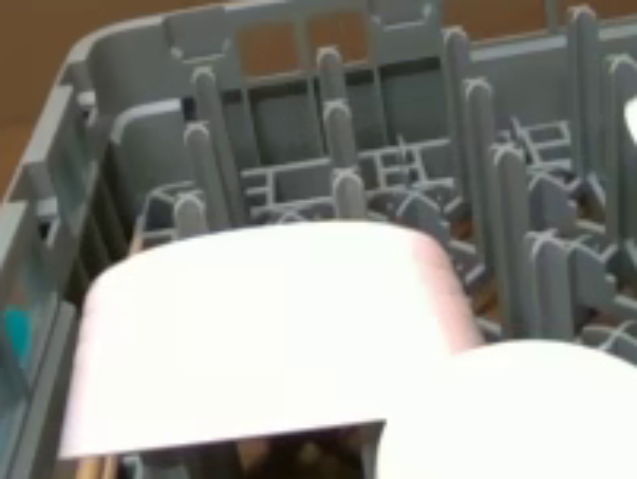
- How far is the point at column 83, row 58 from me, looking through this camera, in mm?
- About 438 millimetres
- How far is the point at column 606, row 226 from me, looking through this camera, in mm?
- About 422 millimetres
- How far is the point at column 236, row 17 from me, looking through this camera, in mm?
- About 459 millimetres
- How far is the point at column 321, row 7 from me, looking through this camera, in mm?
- About 460 millimetres
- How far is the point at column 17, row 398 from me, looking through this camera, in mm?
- About 306 millimetres
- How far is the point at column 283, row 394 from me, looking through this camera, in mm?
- About 229 millimetres
